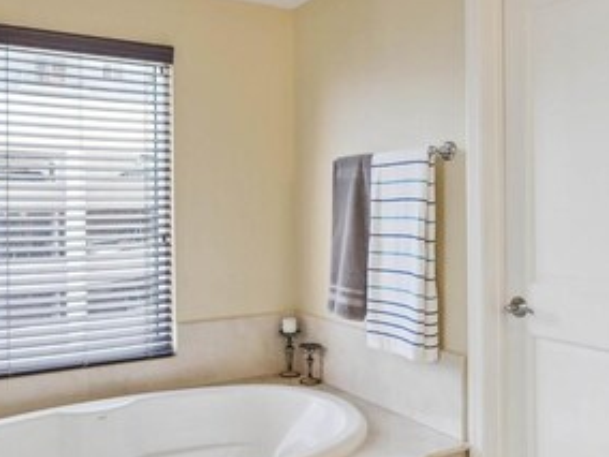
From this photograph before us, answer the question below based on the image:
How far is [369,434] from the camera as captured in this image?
7.33 feet

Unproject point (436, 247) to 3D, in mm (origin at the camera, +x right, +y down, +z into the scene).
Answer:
(469, 67, 2300)

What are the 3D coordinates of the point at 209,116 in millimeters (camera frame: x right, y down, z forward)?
(-439, -509, 2844)

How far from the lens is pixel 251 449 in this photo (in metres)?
2.64

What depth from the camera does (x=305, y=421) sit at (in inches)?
98.9

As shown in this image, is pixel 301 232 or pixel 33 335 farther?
pixel 301 232

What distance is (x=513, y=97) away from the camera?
6.80 feet

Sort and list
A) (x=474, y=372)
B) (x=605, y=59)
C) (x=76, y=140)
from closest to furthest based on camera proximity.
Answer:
(x=605, y=59)
(x=474, y=372)
(x=76, y=140)

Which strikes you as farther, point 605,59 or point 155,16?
point 155,16

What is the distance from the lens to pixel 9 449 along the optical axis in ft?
7.19

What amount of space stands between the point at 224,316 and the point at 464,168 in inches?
51.9

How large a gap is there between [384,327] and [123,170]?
1.26 meters

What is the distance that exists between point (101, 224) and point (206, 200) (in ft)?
1.58

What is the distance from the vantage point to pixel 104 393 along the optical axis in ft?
8.51

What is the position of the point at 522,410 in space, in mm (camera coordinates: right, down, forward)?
(701, 589, 2099)

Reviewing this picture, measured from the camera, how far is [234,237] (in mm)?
2924

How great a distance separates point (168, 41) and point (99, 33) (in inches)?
11.8

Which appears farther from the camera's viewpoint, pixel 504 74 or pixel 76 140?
pixel 76 140

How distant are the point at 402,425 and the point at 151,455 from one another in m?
0.98

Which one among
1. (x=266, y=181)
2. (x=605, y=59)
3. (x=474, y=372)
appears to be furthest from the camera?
(x=266, y=181)

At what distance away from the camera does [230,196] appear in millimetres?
2911

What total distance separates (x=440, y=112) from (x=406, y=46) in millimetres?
328

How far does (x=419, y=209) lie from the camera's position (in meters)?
2.25
